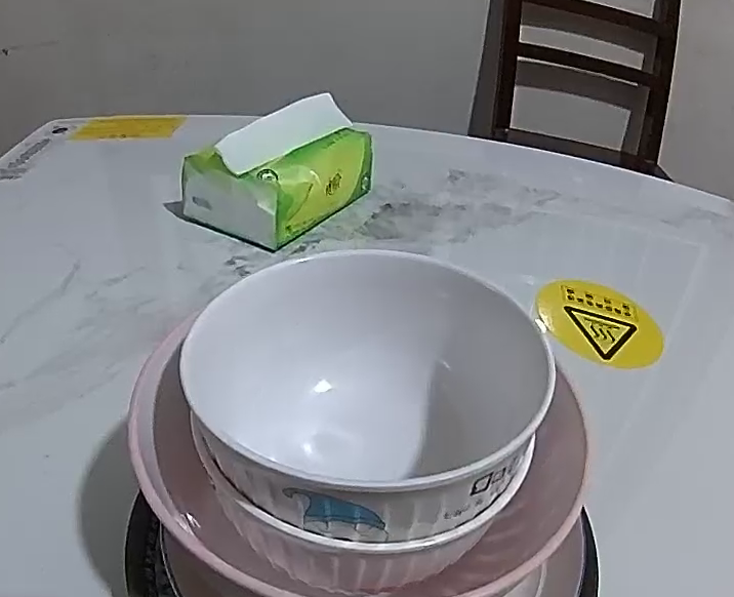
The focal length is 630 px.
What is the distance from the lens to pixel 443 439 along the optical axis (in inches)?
9.11

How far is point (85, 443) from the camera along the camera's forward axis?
302 millimetres

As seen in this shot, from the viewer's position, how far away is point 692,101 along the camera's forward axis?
1.16 m

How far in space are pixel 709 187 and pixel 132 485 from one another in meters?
1.37

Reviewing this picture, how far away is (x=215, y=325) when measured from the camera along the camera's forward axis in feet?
0.68

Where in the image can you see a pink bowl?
(555, 458)

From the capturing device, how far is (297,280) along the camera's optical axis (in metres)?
0.23

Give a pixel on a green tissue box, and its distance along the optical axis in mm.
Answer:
[279,178], 454 mm

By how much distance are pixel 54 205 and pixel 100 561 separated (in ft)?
1.28

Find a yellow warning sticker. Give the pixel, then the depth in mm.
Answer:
(597, 332), 422 mm

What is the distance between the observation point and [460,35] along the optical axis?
1.15 m

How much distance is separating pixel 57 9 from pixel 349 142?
0.98 metres

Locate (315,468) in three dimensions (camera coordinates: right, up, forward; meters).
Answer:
(-0.019, -0.062, 0.226)

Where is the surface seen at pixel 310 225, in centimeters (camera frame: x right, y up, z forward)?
(-4.2, 5.7, 48.6)

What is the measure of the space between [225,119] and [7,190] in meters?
0.26

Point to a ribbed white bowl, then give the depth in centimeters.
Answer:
(341, 558), 16.4 centimeters

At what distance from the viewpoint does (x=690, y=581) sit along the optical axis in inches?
10.47

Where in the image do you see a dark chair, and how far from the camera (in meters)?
[586, 62], 1.117 meters

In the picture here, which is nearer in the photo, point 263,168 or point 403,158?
point 263,168

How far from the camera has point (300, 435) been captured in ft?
0.76

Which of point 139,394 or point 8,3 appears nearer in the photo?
point 139,394

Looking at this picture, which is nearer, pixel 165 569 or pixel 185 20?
pixel 165 569
